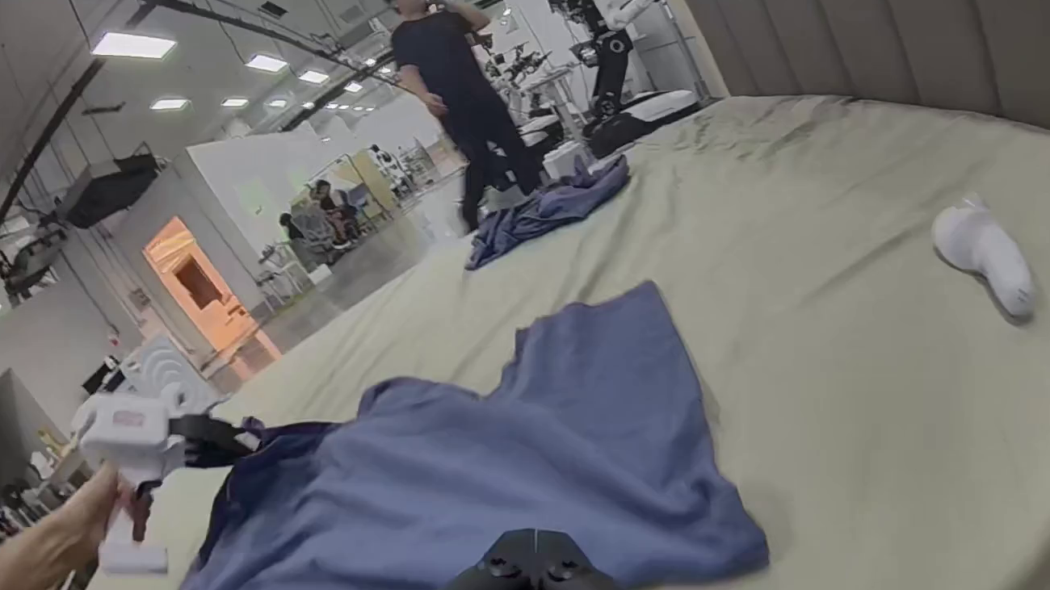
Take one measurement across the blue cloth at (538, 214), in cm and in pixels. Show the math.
Actual size ≈ 33.0 cm
Edge pixels: (472, 245), (629, 172)
Size in the image = sqrt((629 - 472)^2 + (245 - 172)^2) = 173 px
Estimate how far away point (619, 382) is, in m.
0.367
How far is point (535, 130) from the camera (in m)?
4.099
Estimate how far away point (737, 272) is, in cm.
41.1
